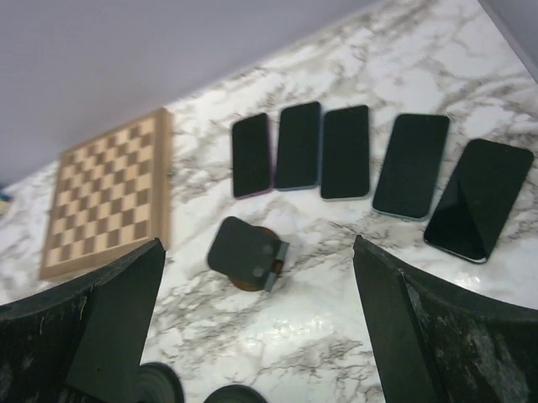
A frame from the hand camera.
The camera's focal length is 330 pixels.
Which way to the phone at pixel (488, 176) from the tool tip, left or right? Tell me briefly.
That's right.
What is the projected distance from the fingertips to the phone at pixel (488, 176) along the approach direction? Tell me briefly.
Something like 19.0 cm.
